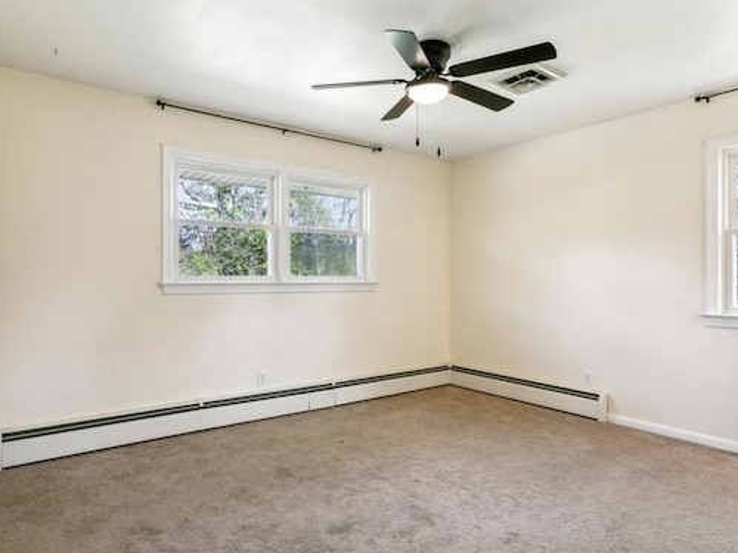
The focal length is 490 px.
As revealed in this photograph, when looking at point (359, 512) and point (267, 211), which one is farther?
point (267, 211)

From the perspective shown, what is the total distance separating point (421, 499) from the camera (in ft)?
9.40

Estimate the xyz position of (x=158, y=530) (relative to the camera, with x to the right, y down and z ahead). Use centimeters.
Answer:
(-107, 129, 242)

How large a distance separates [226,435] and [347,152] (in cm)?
298

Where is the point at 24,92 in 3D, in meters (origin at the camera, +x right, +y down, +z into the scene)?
(-2.39, -1.28, 3.23)

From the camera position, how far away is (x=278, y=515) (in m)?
2.61

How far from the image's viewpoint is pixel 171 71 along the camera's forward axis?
3.29m

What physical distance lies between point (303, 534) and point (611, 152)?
4.03 m

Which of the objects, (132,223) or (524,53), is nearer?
(524,53)

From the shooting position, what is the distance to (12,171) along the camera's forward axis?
3.18 metres

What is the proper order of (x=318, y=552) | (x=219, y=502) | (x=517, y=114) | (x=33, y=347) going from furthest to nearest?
1. (x=517, y=114)
2. (x=33, y=347)
3. (x=219, y=502)
4. (x=318, y=552)

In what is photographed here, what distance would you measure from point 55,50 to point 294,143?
2126 mm

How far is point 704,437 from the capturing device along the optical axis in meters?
3.96

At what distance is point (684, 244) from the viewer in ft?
13.5

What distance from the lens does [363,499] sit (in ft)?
9.32

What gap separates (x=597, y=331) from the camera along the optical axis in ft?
15.3

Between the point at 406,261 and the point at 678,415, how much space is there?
2831mm

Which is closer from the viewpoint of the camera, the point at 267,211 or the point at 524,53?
the point at 524,53

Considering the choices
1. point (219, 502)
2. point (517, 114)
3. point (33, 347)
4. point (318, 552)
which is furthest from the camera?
point (517, 114)

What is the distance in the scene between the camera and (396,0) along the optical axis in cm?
253

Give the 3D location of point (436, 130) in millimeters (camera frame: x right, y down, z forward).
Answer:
(631, -1400, 4768)

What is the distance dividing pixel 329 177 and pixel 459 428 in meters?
2.65

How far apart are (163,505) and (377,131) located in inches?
143
